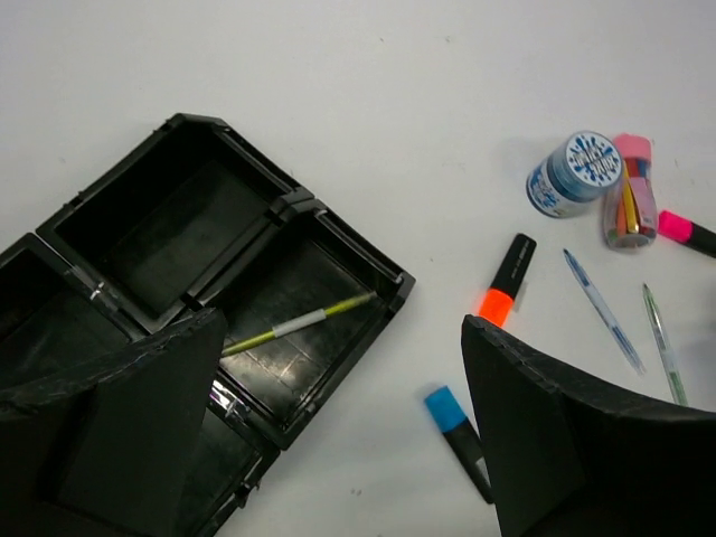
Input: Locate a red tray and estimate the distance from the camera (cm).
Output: not found
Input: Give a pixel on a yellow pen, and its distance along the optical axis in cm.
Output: (300, 322), 39.5 centimeters
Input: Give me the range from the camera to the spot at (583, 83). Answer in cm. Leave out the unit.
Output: 53.7
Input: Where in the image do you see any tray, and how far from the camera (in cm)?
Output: (293, 207), 35.0 centimeters
